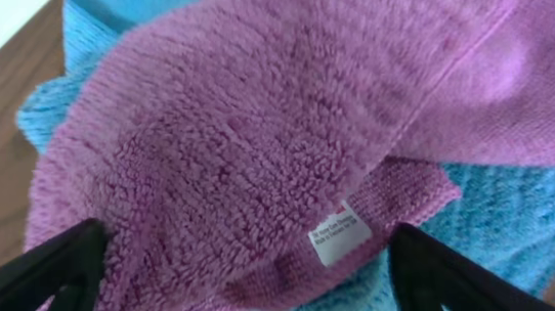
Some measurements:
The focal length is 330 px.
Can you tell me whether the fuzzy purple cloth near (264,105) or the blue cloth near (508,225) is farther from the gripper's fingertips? The blue cloth.
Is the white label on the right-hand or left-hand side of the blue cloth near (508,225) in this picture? Left.
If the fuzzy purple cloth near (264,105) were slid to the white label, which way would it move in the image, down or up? Down.
